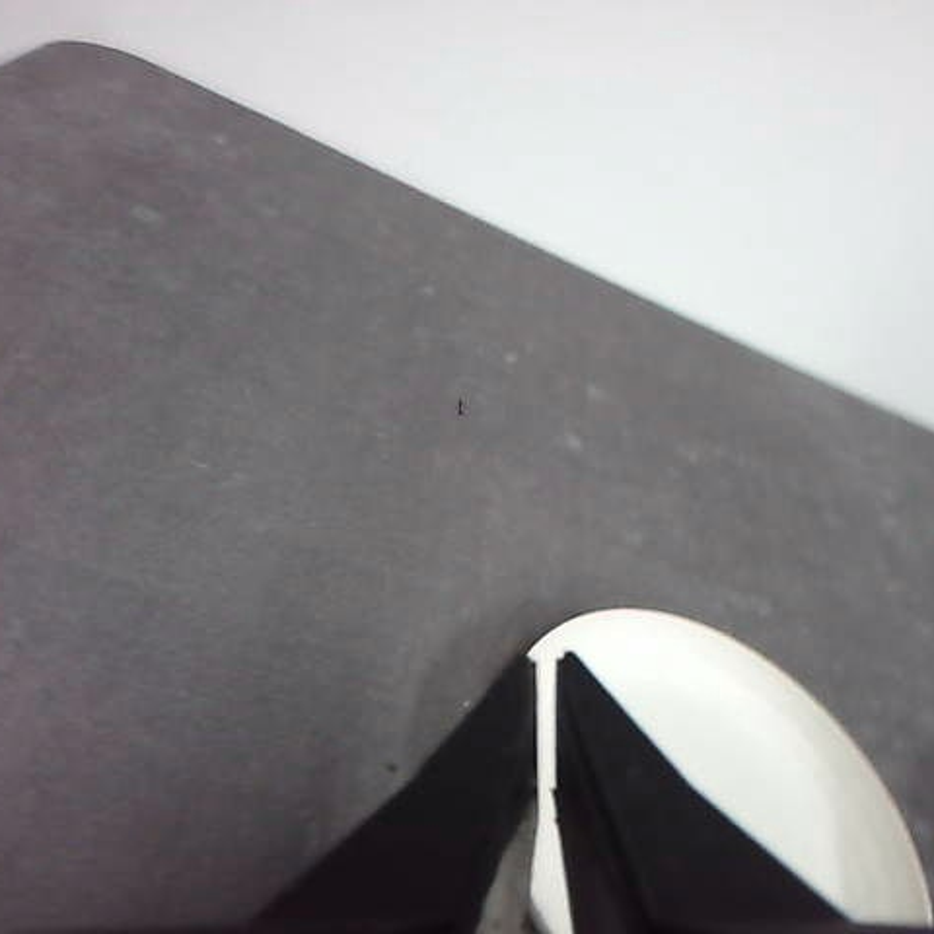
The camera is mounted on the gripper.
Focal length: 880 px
Query: How far must the end effector travel sideways and vertically to aim directly at the white plate at pixel x=748, y=761 (mm)? Format: JSON Count right and up as positive.
Result: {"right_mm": 93, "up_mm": -205}
Query: How far must I push the gripper forward so the fingertips line up with the white plate at pixel x=748, y=761 (mm)? Format: JSON
Result: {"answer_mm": 238}
